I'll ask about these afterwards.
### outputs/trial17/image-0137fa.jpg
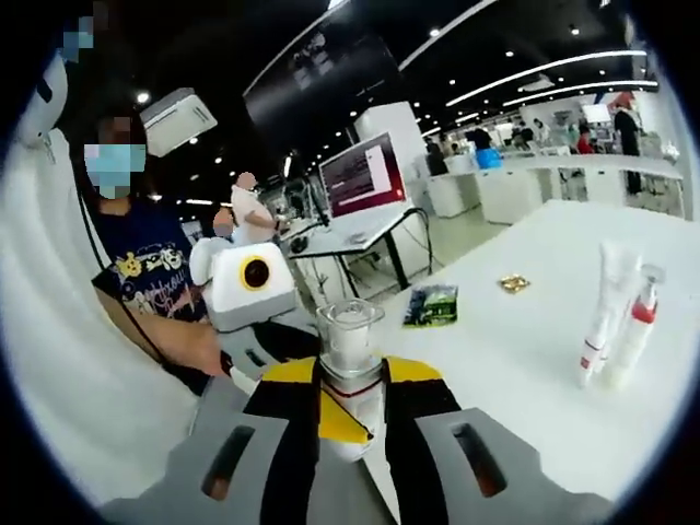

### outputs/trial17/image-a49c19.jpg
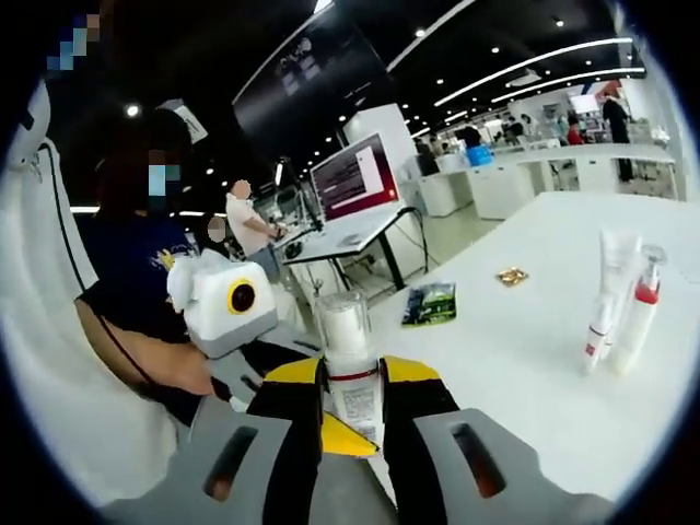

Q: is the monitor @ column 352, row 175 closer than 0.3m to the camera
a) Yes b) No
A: b
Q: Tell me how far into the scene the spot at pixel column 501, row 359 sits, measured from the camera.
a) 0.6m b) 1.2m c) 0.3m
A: c
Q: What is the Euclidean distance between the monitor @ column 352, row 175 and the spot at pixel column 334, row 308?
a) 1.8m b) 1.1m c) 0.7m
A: c
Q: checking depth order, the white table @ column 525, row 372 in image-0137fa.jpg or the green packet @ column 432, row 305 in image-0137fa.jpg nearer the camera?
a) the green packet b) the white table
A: b
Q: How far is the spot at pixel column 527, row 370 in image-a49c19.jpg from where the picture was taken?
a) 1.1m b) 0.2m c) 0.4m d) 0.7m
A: b
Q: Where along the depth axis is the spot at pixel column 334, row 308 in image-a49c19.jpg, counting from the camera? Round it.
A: 0.1m
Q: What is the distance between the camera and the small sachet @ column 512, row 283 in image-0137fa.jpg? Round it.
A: 0.4m
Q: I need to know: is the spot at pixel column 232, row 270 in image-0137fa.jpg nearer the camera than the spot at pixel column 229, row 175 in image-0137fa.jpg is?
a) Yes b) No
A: a
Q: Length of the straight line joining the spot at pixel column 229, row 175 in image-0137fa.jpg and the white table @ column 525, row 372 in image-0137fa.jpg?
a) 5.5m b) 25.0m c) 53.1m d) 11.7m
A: a
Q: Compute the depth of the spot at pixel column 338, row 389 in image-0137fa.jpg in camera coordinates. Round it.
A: 0.1m
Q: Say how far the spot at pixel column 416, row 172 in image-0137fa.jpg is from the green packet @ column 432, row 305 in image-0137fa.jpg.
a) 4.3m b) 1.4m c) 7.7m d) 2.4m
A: a
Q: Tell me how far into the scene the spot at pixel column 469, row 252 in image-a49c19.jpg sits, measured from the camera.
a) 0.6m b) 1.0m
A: a
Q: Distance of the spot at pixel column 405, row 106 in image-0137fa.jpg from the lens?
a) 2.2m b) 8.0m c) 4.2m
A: c
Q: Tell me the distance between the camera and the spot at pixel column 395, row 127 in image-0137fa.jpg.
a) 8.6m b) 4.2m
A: b
